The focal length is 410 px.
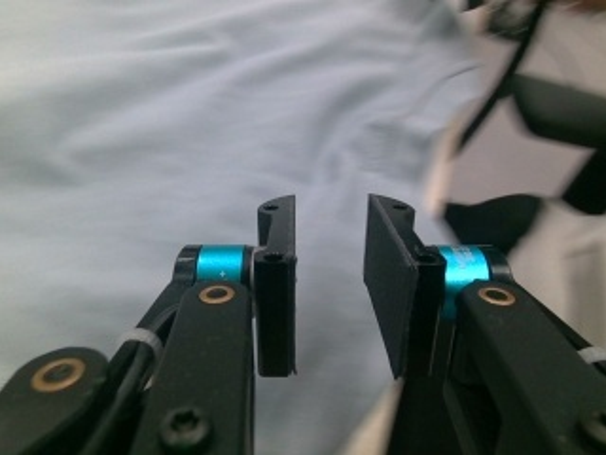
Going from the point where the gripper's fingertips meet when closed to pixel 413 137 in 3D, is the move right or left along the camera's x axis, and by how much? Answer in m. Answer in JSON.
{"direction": "right", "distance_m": 0.052}

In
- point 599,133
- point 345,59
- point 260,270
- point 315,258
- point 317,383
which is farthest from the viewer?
point 599,133

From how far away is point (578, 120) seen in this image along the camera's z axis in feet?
1.137

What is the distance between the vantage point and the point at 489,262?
0.083 m

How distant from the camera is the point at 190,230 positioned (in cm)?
16.2

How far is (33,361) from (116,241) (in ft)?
0.319

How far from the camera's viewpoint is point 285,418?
0.128m

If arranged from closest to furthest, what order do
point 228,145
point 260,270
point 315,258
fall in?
point 260,270 < point 315,258 < point 228,145

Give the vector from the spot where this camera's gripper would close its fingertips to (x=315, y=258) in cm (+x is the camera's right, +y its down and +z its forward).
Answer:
(-0.3, 0.6, 5.2)

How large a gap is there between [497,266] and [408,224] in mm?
21

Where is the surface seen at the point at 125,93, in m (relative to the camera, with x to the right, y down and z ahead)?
(-0.083, -0.063, 0.190)

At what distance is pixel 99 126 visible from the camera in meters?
0.175

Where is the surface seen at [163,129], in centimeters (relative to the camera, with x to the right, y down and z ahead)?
(-6.2, -4.4, 18.2)

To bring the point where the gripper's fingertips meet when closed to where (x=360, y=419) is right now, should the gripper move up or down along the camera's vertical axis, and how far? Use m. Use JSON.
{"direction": "down", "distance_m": 0.056}

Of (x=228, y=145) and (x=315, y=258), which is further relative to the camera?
(x=228, y=145)

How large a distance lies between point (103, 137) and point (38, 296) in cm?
7.3

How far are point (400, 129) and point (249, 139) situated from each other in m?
0.084

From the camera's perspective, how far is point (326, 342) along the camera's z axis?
0.475 ft

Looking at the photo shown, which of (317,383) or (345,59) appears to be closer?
(317,383)

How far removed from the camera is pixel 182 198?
16.9 centimetres

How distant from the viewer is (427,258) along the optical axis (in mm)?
81

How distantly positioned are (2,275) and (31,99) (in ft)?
0.271

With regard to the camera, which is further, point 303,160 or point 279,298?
point 303,160

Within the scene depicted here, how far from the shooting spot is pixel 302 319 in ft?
0.485

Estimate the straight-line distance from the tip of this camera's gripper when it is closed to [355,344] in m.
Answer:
0.050

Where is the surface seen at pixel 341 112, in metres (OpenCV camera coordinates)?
(0.021, -0.063, 0.227)

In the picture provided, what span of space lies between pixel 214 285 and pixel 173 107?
0.466 feet
